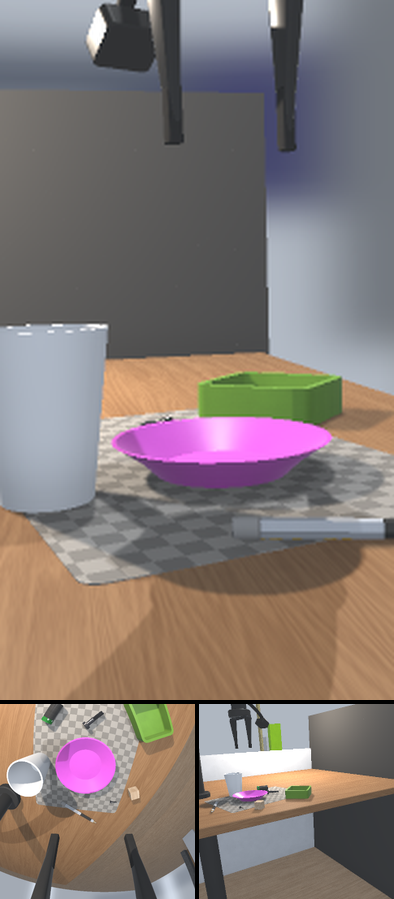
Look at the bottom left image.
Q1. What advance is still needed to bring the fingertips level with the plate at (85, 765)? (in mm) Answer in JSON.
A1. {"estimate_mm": 201}

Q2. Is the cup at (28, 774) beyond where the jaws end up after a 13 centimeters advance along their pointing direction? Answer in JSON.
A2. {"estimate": true}

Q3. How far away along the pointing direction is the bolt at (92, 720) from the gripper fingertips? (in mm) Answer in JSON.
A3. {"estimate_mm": 189}

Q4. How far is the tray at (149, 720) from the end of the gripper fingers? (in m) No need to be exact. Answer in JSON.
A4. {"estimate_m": 0.29}

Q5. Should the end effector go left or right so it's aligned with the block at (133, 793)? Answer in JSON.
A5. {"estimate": "right"}

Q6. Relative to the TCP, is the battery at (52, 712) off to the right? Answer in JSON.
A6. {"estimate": false}

